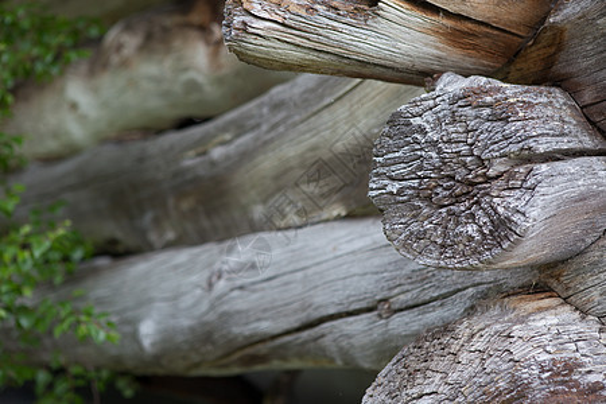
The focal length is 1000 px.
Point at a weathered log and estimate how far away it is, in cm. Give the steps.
Position in the image: (274, 303)
Endpoints: (3, 340), (536, 275)
Span in the image = √((536 - 3)² + (340 - 275)²) = 537 px
Physical span ≈ 90.0 cm
Depth = focal length · physical span / span in the image = 1000 · 90.0 / 537 = 167.6 cm
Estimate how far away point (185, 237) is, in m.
1.94
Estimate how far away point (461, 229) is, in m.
1.20
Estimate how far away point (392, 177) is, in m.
1.24
